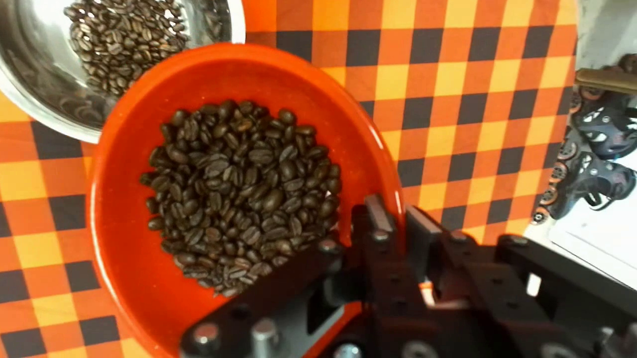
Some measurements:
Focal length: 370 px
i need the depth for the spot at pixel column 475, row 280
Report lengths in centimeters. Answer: 9.7cm.
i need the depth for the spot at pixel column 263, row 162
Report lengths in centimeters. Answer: 20.4cm.
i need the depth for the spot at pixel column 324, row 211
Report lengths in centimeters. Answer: 20.4cm.
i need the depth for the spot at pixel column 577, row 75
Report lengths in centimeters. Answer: 141.4cm.
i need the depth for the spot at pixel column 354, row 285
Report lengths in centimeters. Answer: 12.3cm.
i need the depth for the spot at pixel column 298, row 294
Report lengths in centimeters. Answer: 9.8cm.
